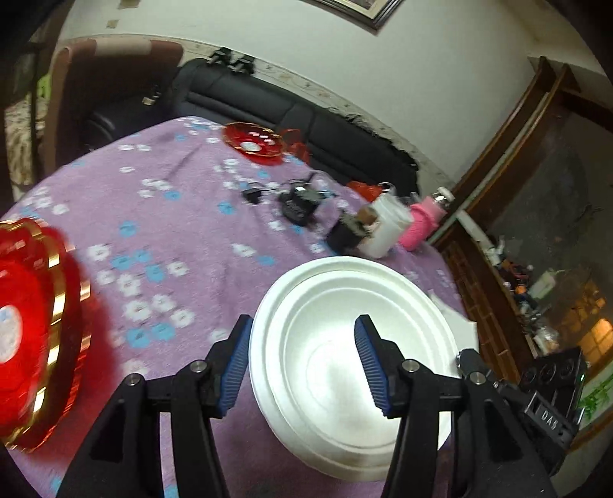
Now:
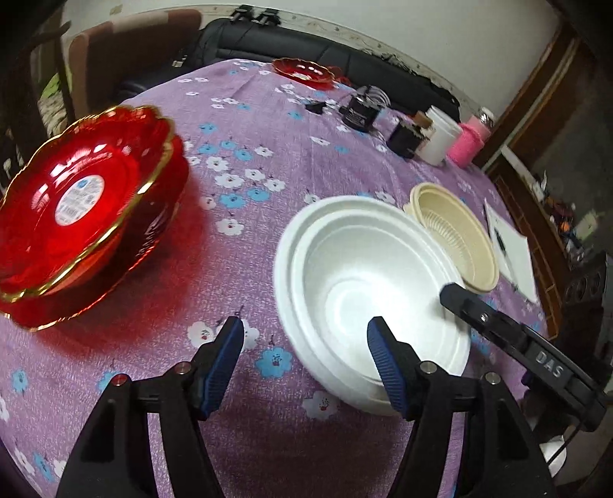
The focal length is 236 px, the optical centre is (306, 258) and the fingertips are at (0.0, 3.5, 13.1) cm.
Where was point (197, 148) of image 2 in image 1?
[112, 259]
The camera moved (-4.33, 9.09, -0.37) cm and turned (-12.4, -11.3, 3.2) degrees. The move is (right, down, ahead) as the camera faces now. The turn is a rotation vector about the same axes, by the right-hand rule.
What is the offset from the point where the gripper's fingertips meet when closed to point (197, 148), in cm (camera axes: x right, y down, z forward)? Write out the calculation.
Match in image 1: (112, 259)
Lens distortion: too large to triangulate
Depth by eye: about 22.4 cm
Right of the camera: about -12.1 cm
Down from the camera: about -12.3 cm
Offset = (right, down, depth) - fingertips = (-12.1, -12.3, 22.4) - (0.0, 3.5, 13.1) = (-12.1, -15.8, 9.3) cm
Would the fingertips close on that exact spot? no
